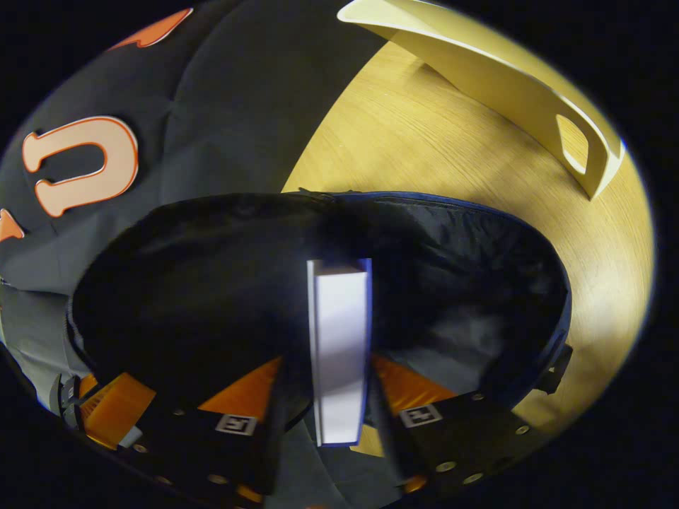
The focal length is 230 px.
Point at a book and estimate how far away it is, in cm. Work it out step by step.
Position in the image: (339, 346)
Endpoints: (310, 353), (370, 351)
Size in pixels = √((370 - 310)² + (353 - 351)²) = 60 px
True size ≈ 3.3 cm
Distance from the camera = focal length · true size / size in pixels = 230 · 3.3 / 60 = 12.7 cm
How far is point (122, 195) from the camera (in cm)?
39.6
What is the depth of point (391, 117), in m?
0.256
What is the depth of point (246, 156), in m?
0.461
